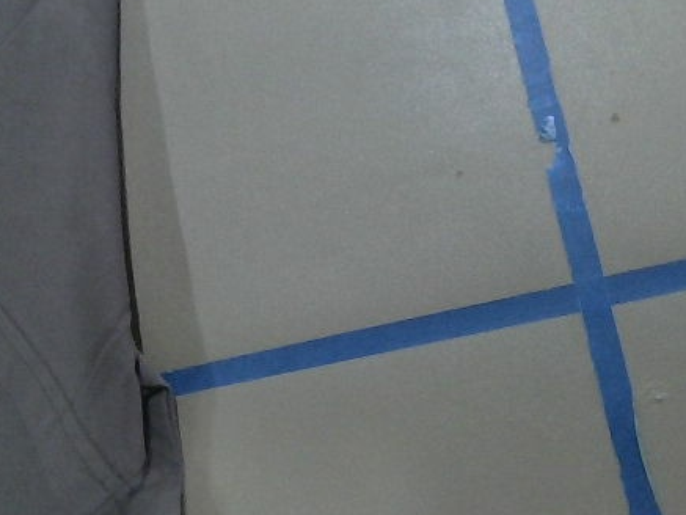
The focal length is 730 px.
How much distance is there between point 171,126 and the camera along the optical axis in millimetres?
289

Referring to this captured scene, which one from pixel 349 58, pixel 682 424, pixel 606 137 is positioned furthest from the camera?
pixel 349 58

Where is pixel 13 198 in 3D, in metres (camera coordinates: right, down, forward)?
(-0.135, -0.024, 0.294)

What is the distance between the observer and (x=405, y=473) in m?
0.249

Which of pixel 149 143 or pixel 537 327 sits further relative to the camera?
pixel 149 143

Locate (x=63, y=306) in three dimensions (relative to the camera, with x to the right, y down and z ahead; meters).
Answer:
(-0.110, 0.019, 0.280)

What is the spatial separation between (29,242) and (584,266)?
8.35 inches

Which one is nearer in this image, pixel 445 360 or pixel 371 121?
pixel 445 360

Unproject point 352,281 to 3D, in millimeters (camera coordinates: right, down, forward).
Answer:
(3, 9, 264)

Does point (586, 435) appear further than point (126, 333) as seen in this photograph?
No

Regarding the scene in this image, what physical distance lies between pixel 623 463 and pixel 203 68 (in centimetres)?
21.1

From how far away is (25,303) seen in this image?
0.933 feet

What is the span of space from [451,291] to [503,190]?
0.040m

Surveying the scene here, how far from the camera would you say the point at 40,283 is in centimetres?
28.5

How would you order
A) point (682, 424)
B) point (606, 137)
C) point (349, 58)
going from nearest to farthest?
1. point (682, 424)
2. point (606, 137)
3. point (349, 58)

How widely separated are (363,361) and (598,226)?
93 mm

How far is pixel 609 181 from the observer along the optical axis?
0.828ft

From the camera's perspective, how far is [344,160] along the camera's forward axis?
0.893ft

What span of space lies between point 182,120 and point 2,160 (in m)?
0.080

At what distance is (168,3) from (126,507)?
19.9 cm

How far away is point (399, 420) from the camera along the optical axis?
25.2 cm

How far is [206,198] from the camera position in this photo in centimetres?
28.1

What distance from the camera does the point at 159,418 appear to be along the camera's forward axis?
0.867 ft
